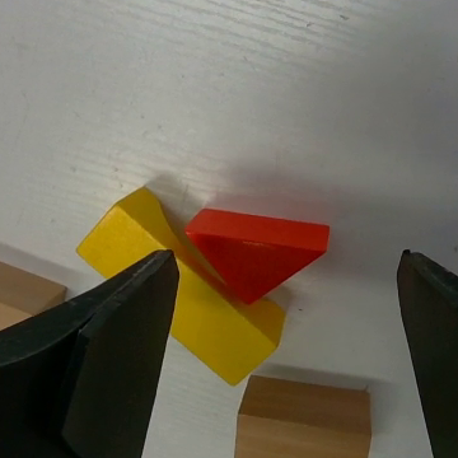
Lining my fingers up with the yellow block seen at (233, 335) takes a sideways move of 1.8 cm to the left.
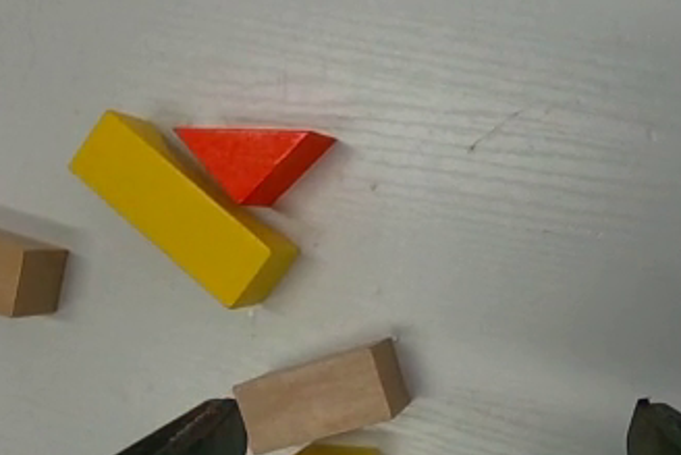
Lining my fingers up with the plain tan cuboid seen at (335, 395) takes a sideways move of 3.1 cm to the left.
